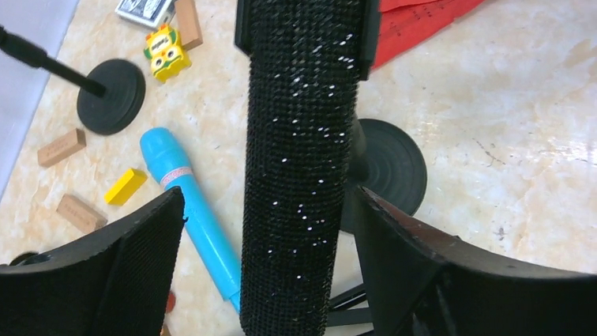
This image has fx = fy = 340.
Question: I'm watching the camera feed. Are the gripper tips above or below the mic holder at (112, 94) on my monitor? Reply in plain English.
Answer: In the image, the gripper tips are below the mic holder at (112, 94).

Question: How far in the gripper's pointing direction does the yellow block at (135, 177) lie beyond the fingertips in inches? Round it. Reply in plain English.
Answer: About 6 inches.

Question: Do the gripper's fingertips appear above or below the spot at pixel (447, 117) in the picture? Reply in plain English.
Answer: In the picture, the gripper's fingertips are below the spot at pixel (447, 117).

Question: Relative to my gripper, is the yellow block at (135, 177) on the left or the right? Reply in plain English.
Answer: It's left for the yellow block at (135, 177).

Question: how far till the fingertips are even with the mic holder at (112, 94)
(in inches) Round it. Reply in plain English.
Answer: About 11 inches along the axis.

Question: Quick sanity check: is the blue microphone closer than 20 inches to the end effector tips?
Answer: yes

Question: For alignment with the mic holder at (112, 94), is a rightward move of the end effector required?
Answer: no

